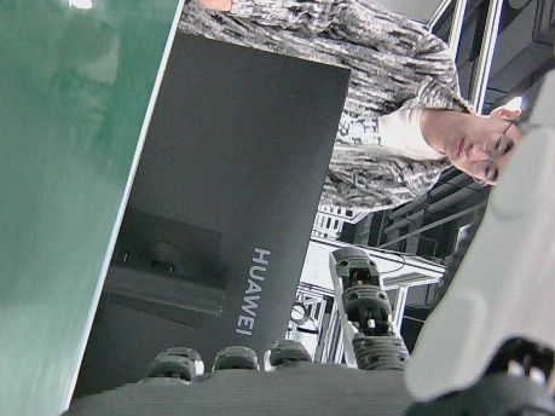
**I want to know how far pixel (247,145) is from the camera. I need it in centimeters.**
Depth: 63.0cm.

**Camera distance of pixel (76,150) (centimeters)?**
Pixel (76,150) sits about 19.3cm away.

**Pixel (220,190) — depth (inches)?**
Roughly 25.0in from the viewpoint.

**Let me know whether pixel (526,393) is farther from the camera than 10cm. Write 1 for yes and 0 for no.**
0

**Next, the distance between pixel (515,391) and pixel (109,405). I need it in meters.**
approx 0.060m

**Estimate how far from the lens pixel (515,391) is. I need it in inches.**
It's about 2.8in away.

